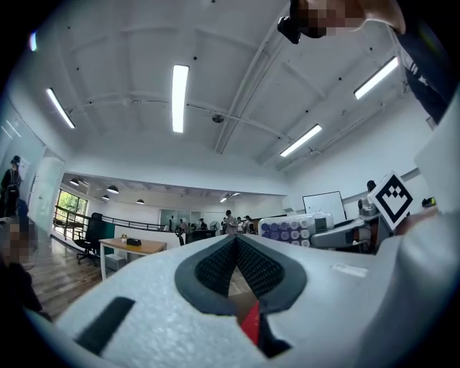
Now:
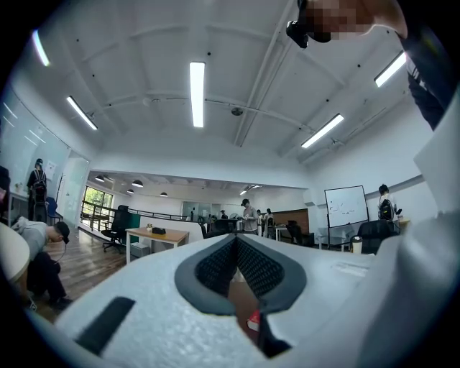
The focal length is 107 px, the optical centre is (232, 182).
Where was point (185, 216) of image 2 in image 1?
[163, 225]
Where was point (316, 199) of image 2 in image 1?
[295, 205]
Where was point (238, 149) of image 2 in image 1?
[218, 156]
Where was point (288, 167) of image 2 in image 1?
[267, 174]
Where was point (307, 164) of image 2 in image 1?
[285, 171]
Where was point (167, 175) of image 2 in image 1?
[144, 182]
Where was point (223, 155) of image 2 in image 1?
[203, 162]
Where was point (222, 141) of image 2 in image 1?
[202, 147]
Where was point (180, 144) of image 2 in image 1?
[159, 149]
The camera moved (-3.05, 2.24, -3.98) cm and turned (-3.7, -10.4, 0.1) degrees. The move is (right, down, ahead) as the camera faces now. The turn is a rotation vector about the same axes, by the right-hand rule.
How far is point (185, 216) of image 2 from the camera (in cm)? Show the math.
In image 1: (163, 225)
Lens distortion: too large to triangulate
Depth ≈ 533.1 cm
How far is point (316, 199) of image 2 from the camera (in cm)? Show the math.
In image 1: (295, 205)
Lens distortion: too large to triangulate
Depth ≈ 325.3 cm
